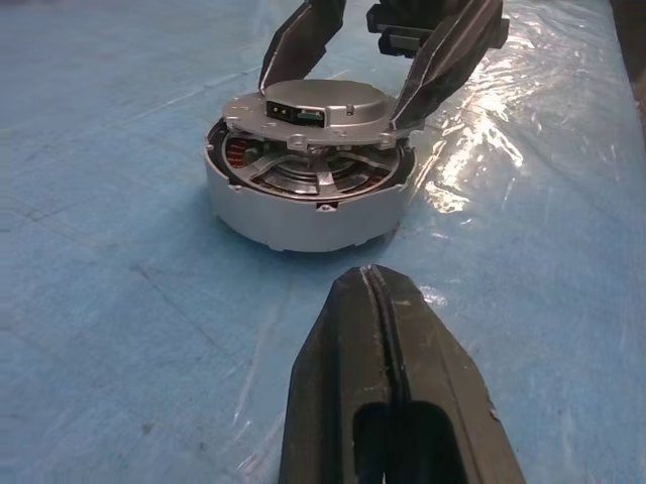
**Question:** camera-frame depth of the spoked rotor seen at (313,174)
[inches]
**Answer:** 6.2

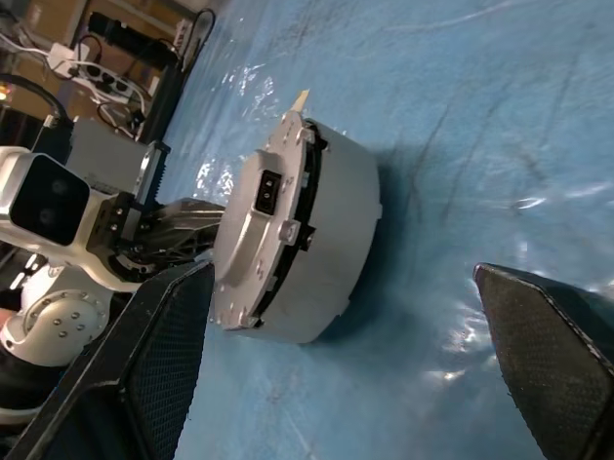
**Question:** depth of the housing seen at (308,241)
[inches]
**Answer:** 4.8

